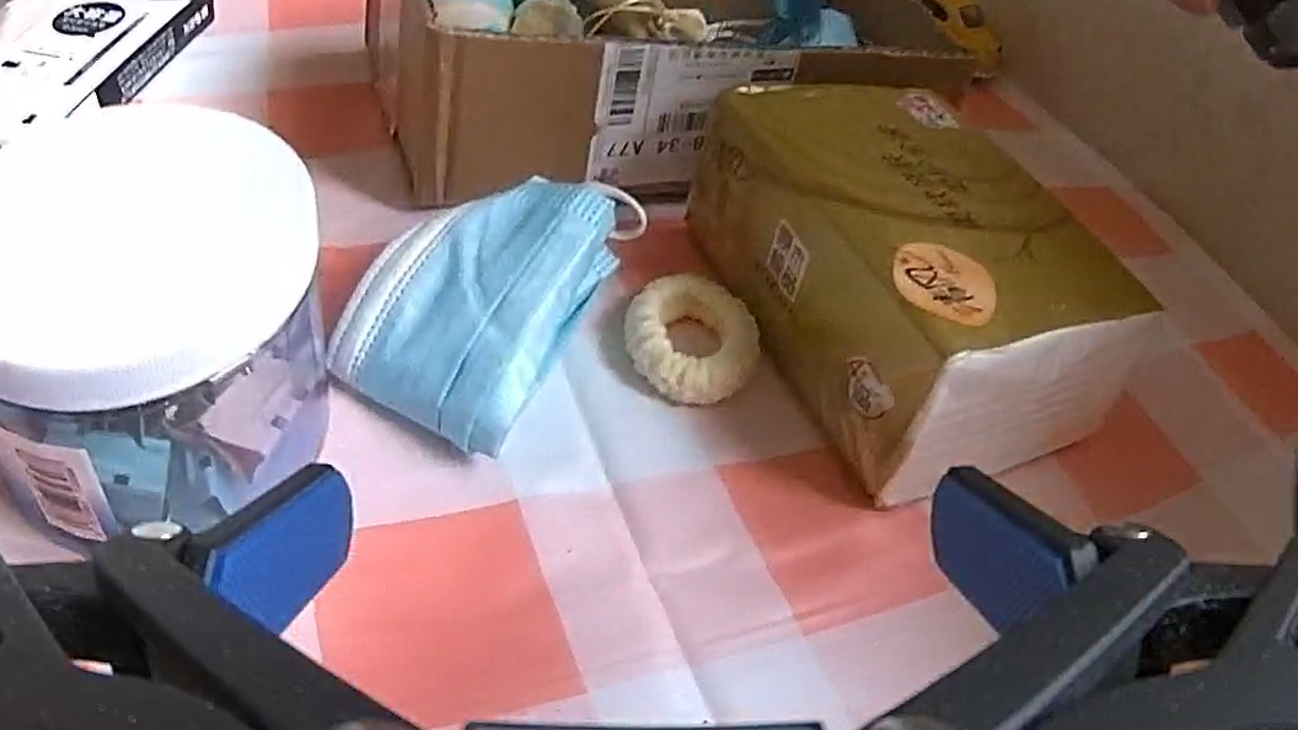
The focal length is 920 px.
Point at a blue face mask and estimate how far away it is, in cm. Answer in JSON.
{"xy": [457, 322], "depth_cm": 23.7}
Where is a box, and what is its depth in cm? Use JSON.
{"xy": [96, 44], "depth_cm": 33.6}
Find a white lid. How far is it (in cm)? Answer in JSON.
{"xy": [130, 250], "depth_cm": 17.5}
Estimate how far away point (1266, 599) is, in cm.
6.5
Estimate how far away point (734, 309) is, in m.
0.284
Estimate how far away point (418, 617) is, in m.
0.195
